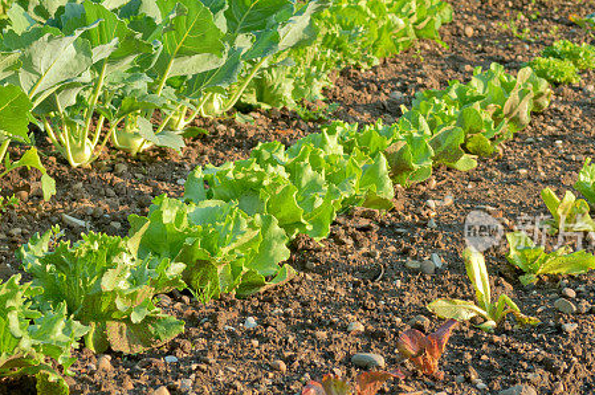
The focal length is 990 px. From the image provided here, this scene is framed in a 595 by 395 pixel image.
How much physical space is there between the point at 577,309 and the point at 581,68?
10.1ft

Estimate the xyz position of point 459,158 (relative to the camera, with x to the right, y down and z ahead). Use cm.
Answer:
(73, -18, 455)

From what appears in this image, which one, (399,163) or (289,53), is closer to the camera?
(399,163)

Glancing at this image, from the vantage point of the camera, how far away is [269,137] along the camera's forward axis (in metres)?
4.69

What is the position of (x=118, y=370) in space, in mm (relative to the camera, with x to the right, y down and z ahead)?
(-505, 489, 2765)

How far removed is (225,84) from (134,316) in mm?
1592

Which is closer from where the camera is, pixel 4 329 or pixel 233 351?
pixel 4 329

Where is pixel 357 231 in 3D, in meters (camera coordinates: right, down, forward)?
(0.23, 0.13, 3.84)

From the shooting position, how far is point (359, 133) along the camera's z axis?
430 centimetres

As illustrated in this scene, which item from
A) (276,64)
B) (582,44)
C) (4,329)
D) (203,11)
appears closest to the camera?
(4,329)

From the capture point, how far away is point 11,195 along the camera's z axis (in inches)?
150

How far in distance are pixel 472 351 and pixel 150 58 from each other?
1.74 metres

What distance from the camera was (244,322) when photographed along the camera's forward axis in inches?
122

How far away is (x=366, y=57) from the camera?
18.9ft

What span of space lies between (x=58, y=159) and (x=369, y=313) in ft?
5.53

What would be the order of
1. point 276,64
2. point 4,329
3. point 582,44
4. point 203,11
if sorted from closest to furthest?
1. point 4,329
2. point 203,11
3. point 276,64
4. point 582,44

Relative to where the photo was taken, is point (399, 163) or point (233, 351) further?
point (399, 163)

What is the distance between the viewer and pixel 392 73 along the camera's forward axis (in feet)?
19.0

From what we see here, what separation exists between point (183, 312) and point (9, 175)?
127cm

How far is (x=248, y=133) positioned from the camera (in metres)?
4.71

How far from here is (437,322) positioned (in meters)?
3.20

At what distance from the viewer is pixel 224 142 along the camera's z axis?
4.60 metres

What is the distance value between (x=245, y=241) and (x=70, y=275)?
575mm
